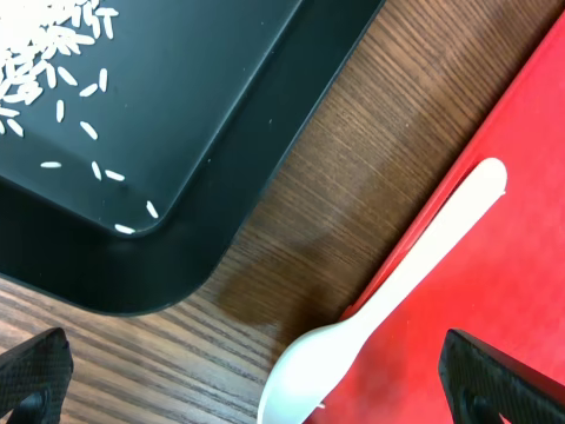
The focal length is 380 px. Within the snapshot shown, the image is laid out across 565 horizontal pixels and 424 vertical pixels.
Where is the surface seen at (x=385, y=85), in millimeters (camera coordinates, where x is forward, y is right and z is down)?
(161, 42, -52)

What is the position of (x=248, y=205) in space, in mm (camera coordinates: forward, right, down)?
(106, -9, -2)

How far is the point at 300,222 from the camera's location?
0.535 ft

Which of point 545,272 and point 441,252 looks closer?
point 441,252

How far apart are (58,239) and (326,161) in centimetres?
10.3

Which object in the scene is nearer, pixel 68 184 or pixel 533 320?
pixel 68 184

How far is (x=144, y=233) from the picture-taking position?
13.9 cm

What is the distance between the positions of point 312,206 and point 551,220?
0.473 feet

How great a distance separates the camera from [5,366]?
0.069 metres

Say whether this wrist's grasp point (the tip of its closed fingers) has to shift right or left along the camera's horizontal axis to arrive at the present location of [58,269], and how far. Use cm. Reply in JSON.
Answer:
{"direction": "left", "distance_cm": 5.7}

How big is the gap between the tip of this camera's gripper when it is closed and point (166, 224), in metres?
0.064

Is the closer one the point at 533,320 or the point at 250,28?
the point at 250,28

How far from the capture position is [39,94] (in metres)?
0.117

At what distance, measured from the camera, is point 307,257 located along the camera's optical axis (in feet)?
0.554

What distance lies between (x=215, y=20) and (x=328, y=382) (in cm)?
14.3

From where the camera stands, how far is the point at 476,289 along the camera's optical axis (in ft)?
0.684

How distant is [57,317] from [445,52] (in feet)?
0.624

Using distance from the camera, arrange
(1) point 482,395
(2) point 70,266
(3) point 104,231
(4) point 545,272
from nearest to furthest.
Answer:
(1) point 482,395
(2) point 70,266
(3) point 104,231
(4) point 545,272

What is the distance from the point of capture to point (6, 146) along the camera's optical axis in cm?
11.7

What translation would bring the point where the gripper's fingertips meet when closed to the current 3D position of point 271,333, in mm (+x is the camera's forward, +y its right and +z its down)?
(78, 1, 21)

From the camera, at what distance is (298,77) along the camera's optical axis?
0.117m

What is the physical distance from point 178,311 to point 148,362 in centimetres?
2.5

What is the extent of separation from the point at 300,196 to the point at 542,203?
0.456ft

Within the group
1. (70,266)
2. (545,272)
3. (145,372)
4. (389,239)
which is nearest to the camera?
(70,266)

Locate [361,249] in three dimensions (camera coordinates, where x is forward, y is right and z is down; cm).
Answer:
(17.8, 3.6, 1.7)

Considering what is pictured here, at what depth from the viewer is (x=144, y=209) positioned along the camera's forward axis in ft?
0.450

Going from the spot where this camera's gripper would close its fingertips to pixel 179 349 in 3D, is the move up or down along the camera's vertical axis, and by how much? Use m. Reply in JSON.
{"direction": "down", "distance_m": 0.024}
